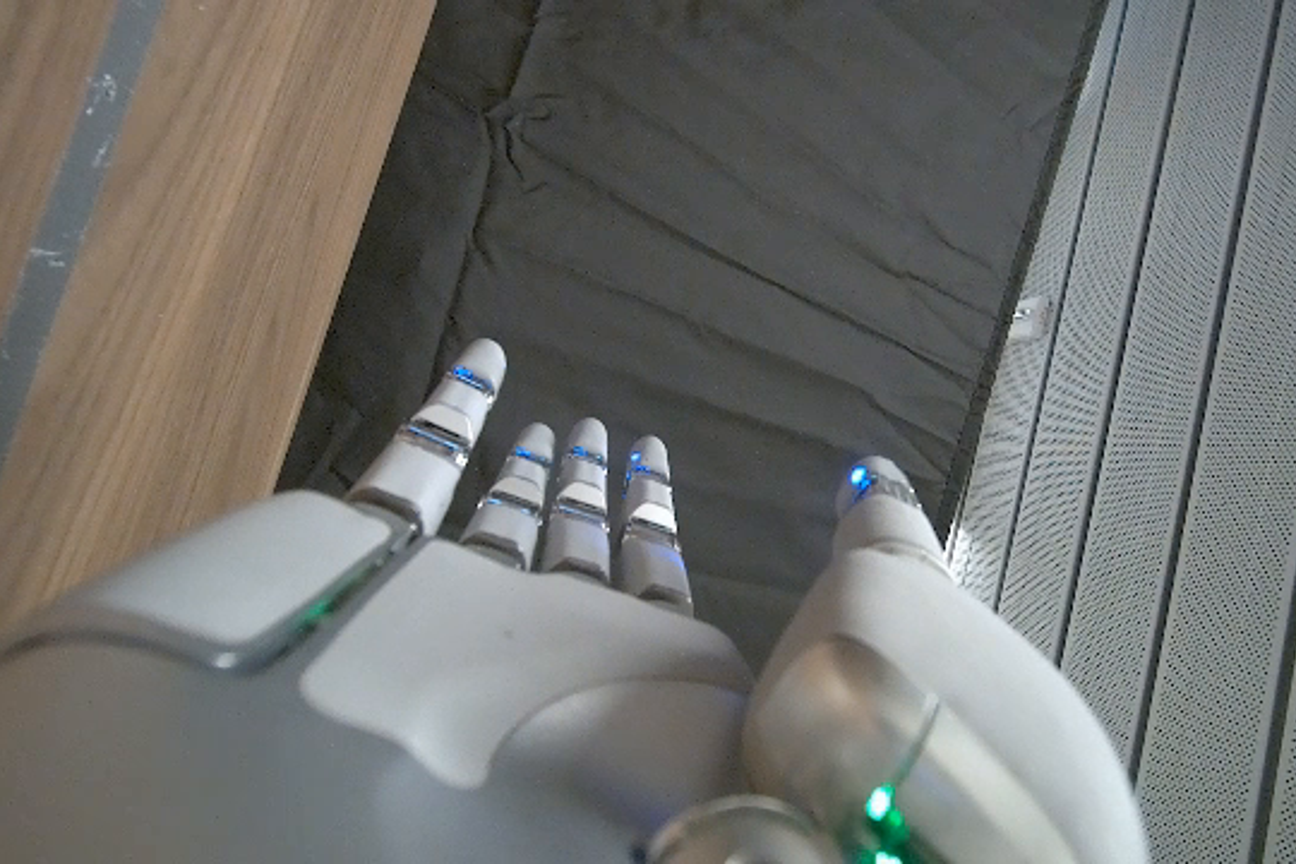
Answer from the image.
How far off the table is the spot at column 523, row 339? 14.3cm.
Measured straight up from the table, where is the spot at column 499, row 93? 4.9cm.
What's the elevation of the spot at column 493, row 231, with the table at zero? 8.3cm.
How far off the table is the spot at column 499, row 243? 9.2cm.
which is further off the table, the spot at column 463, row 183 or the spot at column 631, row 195 The spot at column 631, row 195.
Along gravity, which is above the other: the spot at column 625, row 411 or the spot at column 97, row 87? The spot at column 625, row 411.
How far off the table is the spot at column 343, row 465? 1.9cm.
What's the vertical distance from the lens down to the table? 18.2cm.
